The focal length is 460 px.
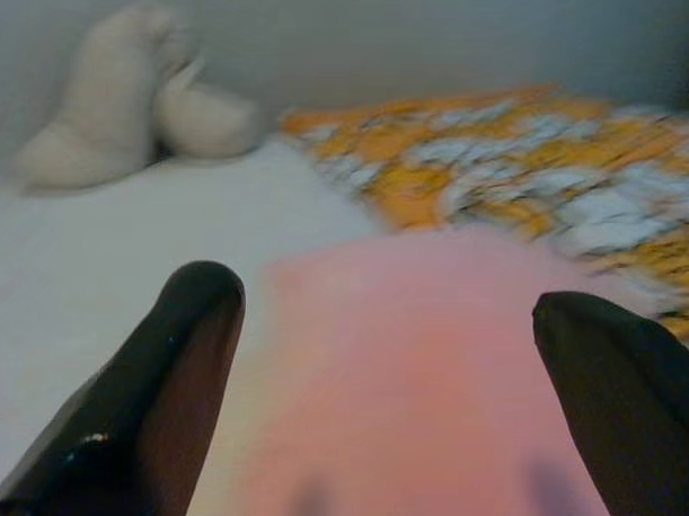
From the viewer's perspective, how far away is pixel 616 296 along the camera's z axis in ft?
1.35

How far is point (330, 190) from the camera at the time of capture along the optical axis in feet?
2.47

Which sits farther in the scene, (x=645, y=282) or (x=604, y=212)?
(x=604, y=212)

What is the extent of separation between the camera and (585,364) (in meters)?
0.09

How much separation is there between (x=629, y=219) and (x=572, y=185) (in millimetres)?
122

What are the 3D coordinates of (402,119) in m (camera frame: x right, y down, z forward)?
(0.129, -0.309, 1.039)

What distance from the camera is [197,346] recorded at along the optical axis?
0.251 feet

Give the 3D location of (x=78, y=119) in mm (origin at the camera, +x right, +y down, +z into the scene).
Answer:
(-500, -259, 877)

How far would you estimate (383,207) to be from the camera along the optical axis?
2.156 feet

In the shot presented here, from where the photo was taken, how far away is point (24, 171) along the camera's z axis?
0.87 meters

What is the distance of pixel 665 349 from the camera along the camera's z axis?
0.07 metres

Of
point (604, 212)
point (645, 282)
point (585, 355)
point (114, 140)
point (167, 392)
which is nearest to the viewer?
point (167, 392)

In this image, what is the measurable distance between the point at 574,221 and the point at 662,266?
4.88 inches

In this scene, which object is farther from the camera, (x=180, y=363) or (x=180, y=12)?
(x=180, y=12)

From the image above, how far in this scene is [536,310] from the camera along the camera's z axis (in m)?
0.11

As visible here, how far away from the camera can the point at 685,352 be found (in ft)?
0.23

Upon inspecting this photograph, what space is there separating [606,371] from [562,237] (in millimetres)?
492

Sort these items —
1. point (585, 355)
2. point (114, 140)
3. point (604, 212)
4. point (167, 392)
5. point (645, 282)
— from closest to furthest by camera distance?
point (167, 392) → point (585, 355) → point (645, 282) → point (604, 212) → point (114, 140)

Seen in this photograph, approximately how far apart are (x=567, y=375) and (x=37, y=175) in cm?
99.6

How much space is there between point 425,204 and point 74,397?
1.990 feet

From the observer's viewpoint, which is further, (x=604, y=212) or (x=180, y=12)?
(x=180, y=12)

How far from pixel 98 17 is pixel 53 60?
131mm

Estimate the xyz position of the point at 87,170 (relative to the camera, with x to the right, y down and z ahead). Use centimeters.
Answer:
(-47.9, -16.3, 87.1)
